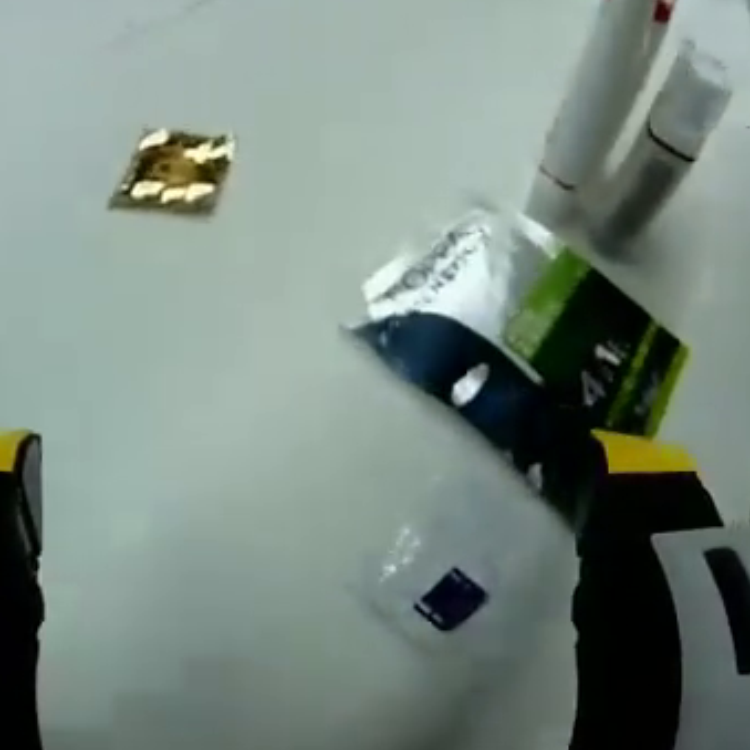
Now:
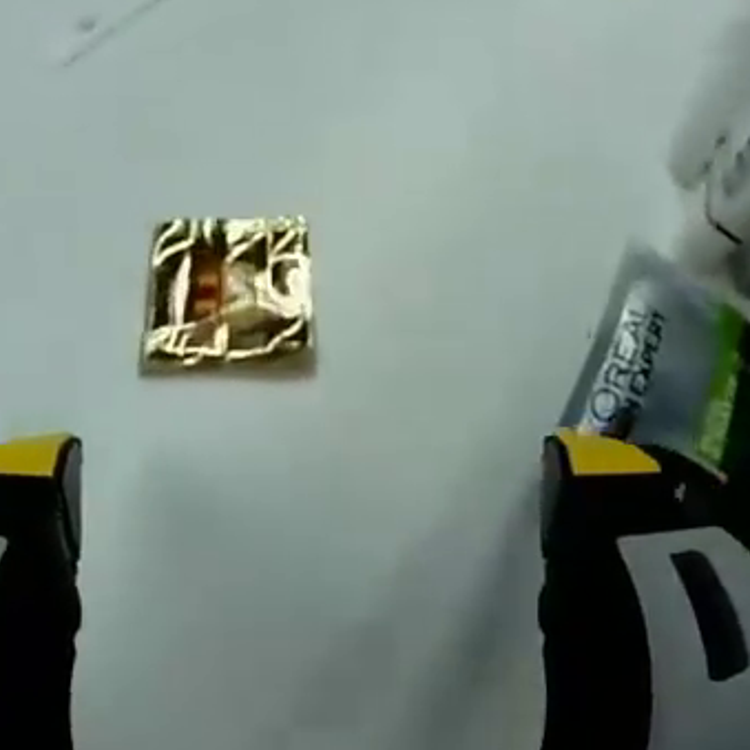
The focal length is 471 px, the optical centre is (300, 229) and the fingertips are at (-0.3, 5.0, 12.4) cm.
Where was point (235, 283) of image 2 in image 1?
[183, 165]
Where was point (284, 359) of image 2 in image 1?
[197, 208]
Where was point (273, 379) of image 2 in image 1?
[187, 218]
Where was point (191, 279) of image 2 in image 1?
[157, 160]
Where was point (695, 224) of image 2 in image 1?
[537, 176]
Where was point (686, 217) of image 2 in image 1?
[535, 173]
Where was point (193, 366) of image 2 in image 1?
[142, 205]
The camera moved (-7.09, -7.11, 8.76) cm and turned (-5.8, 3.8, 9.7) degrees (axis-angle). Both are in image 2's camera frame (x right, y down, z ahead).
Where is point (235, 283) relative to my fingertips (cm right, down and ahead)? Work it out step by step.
In image 1: (183, 165)
Lens distortion: small
Corrected for the turn = (183, 165) rotated by (5.8, -3.8, -9.7) degrees = (133, 138)
Disparity in y = 138 - 283 = -145 px
Pixels from centre = 138 - 229 = -91 px
Depth = (focal length · move down - pixels from centre · move ahead) / disparity = (471 · (-7.11) - (-91) · 8.76) / (-145) = (-3348.81 - (-797.16)) / (-145) = -2551.65 / (-145) = 17.6 cm
Right of the camera = (x - centre x) · depth / focal length = (235 - 300) · 17.6 / 471 = -2.4 cm
Down from the camera = (y - centre y) · depth / focal length = (283 - 229) · 17.6 / 471 = 2.0 cm
Offset = (right, down, depth) - fingertips = (-2.4, 2.0, 17.6) - (-0.3, 5.0, 12.4) = (-2.1, -3.0, 5.2) cm
Is that point where the fingertips would close? no
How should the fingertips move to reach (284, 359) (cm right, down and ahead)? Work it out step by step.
In image 1: (197, 208)
Lens distortion: small
Corrected for the turn = (197, 208) rotated by (5.8, -3.8, -9.7) degrees = (157, 180)
Disparity in y = 180 - 359 = -179 px
Pixels from centre = 180 - 229 = -49 px
Depth = (focal length · move down - pixels from centre · move ahead) / disparity = (471 · (-7.11) - (-49) · 8.76) / (-179) = (-3348.81 - (-429.24)) / (-179) = -2919.57 / (-179) = 16.3 cm
Right of the camera = (x - centre x) · depth / focal length = (284 - 300) · 16.3 / 471 = -0.6 cm
Down from the camera = (y - centre y) · depth / focal length = (359 - 229) · 16.3 / 471 = 4.5 cm
Offset = (right, down, depth) - fingertips = (-0.6, 4.5, 16.3) - (-0.3, 5.0, 12.4) = (-0.3, -0.5, 3.9) cm
Is that point where the fingertips would close? no
